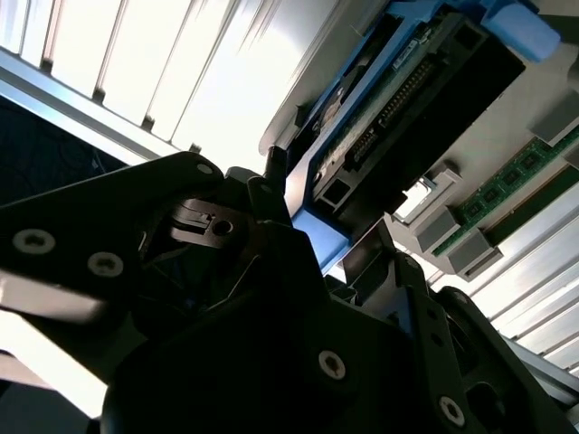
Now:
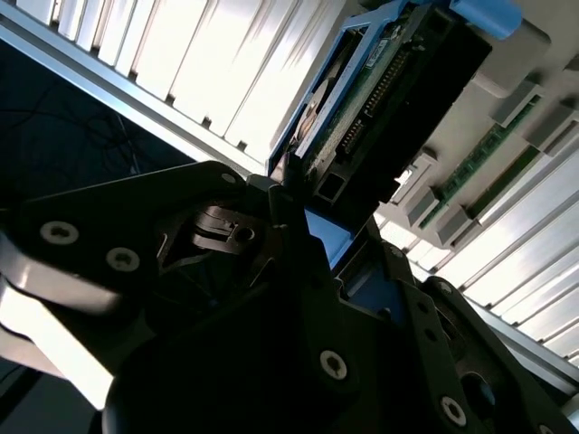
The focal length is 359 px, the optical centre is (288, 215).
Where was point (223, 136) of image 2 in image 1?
[169, 141]
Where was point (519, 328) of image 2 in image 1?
[519, 342]
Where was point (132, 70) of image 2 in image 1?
[46, 59]
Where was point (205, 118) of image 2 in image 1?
[146, 118]
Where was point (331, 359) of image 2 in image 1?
on the gripper
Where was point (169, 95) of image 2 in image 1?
[97, 89]
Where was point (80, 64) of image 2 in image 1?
out of view
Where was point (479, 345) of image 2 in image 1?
on the gripper
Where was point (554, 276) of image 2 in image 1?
[557, 288]
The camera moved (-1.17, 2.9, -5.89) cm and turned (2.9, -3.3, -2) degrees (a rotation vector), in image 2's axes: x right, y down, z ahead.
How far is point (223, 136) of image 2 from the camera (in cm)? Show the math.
Match in image 1: (169, 141)
Lens distortion: small
Without the rotation = (169, 141) rotated by (-2.9, 3.3, 2) degrees = (195, 157)
Parallax in x = 195 - 223 = -28 px
Pixels from centre = 195 - 288 = -93 px
Depth = (focal length · move right - pixels from centre · move ahead) / parallax = (359 · (-1.17) - (-93) · (-5.89)) / (-28) = (-420.03 - 547.77) / (-28) = -967.8 / (-28) = 34.6 cm
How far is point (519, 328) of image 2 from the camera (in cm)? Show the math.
Match in image 1: (519, 342)
Lens distortion: small
Without the rotation = (519, 342) rotated by (-2.9, 3.3, 2) degrees = (549, 377)
Parallax in y = 377 - 328 = 49 px
Pixels from centre = 377 - 215 = 162 px
Depth = (focal length · move down - pixels from centre · move ahead) / parallax = (359 · 2.9 - 162 · (-5.89)) / 49 = (1041.1 - (-954.18)) / 49 = 1995.28 / 49 = 40.7 cm
